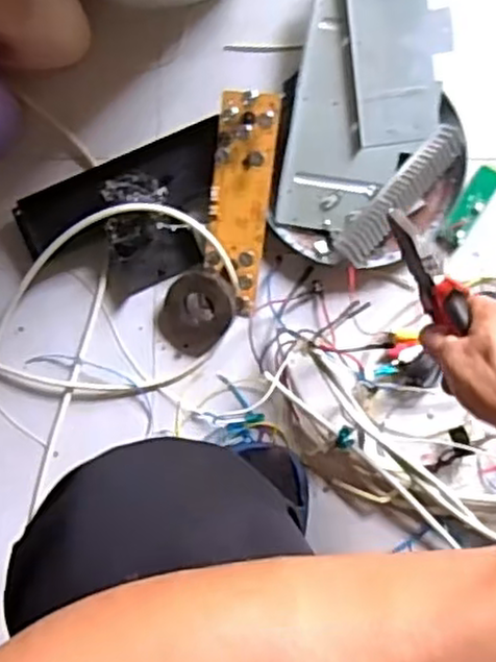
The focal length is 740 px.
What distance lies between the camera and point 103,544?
0.857 ft

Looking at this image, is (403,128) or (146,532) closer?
(146,532)

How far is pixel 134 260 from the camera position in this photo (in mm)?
715

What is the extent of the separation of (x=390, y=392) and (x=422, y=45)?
0.325 metres

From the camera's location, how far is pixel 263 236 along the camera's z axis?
0.699 metres

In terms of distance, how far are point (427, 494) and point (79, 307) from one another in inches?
14.93

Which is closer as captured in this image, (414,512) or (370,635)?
(370,635)

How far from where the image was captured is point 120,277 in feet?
2.351

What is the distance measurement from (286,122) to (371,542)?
16.25 inches

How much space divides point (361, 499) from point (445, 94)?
39.0 cm

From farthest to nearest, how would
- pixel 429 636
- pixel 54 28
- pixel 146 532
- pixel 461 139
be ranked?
pixel 461 139 > pixel 54 28 > pixel 146 532 > pixel 429 636

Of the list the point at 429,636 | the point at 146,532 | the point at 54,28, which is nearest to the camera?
the point at 429,636

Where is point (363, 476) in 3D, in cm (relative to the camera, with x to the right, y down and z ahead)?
(10.6, 13.8, 70.6)

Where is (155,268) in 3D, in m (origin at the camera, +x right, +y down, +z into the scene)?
(-0.092, -0.061, 0.718)

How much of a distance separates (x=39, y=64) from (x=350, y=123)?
0.300 m

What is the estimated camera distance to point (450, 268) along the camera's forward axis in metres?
0.730

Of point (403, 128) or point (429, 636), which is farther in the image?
point (403, 128)

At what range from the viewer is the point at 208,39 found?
729 millimetres

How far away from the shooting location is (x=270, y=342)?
0.704 meters

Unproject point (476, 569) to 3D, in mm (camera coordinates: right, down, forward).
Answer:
(60, 64, 203)

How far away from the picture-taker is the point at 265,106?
0.673 metres

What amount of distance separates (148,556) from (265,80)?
56.6 centimetres

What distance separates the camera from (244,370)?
0.725 m
